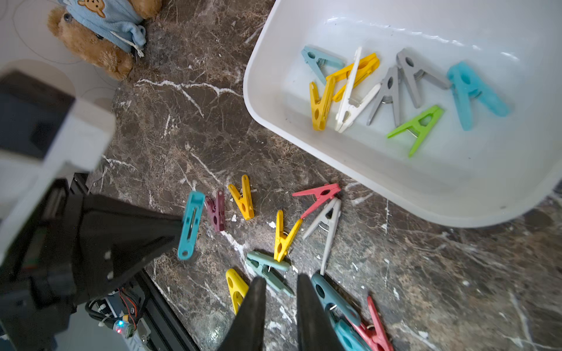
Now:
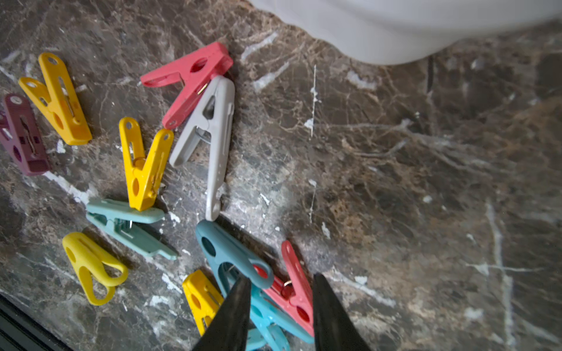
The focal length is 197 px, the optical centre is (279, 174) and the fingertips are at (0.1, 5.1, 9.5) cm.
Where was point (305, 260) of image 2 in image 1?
[382, 312]
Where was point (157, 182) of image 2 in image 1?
[289, 246]
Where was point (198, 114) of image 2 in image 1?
[323, 215]
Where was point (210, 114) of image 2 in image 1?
[329, 216]
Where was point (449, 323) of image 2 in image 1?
out of view
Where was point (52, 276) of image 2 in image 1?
[205, 295]
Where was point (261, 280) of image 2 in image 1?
[353, 320]
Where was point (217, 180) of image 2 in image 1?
[329, 251]
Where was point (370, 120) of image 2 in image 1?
[422, 229]
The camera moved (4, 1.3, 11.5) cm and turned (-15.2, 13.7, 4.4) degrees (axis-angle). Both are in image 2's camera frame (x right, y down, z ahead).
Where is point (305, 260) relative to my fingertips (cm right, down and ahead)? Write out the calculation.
Match in image 1: (382, 312)
Lens distortion: small, but non-square pixels can throw off triangulation
Estimated depth: about 12.7 cm
Right of the camera: about 1.7 cm
Down from the camera: about 5.2 cm
From the fingertips = (right, down, depth) - fingertips = (1.7, 5.2, 12.7) - (0.1, 5.1, 9.5) = (1.6, 0.1, 3.2) cm
Would the fingertips close on that exact spot? no
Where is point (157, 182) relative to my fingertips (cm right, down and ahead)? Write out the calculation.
Match in image 1: (289, 246)
Lens distortion: small
Corrected for the turn = (289, 246) rotated by (15.2, -13.7, -4.4) degrees = (245, 192)
Disparity in x = 245 - 157 = 88 px
Pixels from centre = 245 - 279 = -34 px
Depth = (focal length * move right - pixels from centre * move ahead) / disparity = (197 * 4 - (-34) * 11.5) / 88 = (788 - (-391)) / 88 = 1179 / 88 = 13.4 cm
Right of the camera = (x - centre x) * depth / focal length = (157 - 279) * 13.4 / 197 = -8.3 cm
Down from the camera = (y - centre y) * depth / focal length = (182 - 174) * 13.4 / 197 = 0.5 cm
From the fingertips = (right, down, depth) - fingertips = (-8.3, 0.5, 13.4) - (0.1, 5.1, 9.5) = (-8.4, -4.6, 3.9) cm
Would the fingertips close on that exact spot? no
